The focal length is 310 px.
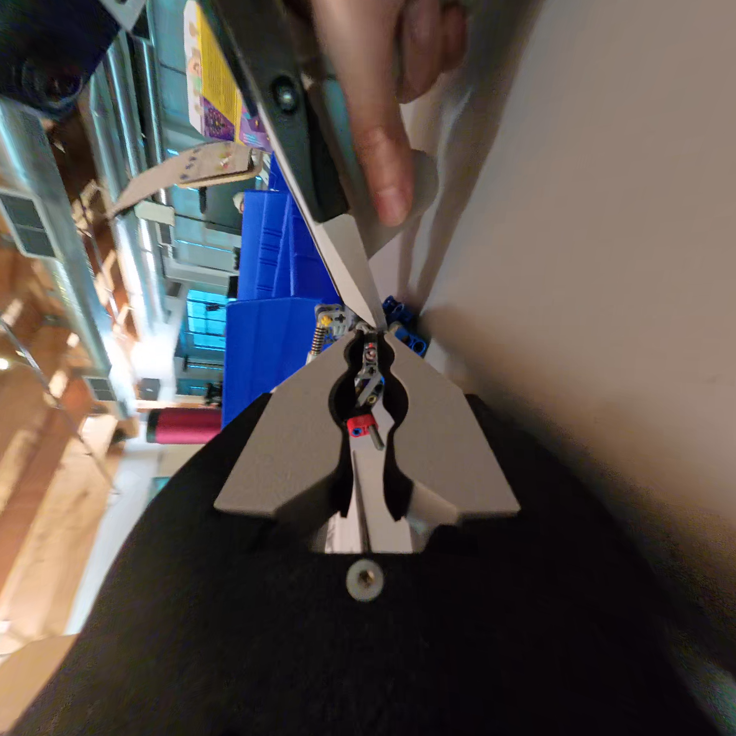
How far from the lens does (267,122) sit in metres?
0.099

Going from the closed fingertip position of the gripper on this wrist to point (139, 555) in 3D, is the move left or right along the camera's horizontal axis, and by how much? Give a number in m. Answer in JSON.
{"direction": "left", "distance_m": 0.042}

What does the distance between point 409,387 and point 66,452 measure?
251.83 inches

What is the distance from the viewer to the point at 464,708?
38mm

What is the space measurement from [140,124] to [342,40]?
22.965 feet

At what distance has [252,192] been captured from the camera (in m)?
0.377

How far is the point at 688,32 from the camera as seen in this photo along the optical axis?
0.069 metres

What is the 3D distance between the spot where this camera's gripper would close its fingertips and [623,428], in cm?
10.4

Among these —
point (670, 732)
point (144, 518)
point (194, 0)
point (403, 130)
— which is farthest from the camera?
point (194, 0)

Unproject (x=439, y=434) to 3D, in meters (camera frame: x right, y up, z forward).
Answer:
(0.019, -0.018, 0.083)

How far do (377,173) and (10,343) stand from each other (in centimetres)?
549.6

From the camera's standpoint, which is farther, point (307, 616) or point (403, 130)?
point (403, 130)

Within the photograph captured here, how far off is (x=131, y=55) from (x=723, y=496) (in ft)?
23.620

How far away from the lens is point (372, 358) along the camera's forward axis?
0.141m

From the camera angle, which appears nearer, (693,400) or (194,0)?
(693,400)

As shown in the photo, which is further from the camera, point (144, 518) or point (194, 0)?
point (194, 0)

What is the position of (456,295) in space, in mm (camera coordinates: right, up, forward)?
(40, 33, 139)

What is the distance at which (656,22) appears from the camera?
75mm

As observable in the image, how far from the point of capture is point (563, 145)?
0.095m

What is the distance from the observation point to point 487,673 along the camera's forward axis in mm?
41

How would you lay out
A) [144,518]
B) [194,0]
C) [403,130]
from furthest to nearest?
[194,0]
[403,130]
[144,518]

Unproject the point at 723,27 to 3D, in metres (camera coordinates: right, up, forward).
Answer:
(0.073, 0.070, 0.063)

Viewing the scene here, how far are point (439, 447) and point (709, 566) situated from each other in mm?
54

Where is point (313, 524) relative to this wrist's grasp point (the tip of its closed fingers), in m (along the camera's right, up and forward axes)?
(-0.012, -0.050, -0.082)

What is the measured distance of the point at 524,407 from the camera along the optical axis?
0.100m

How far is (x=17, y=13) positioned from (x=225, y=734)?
181mm

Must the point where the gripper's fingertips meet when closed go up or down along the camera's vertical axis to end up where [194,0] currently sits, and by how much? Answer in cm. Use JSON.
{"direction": "up", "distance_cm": 41.5}
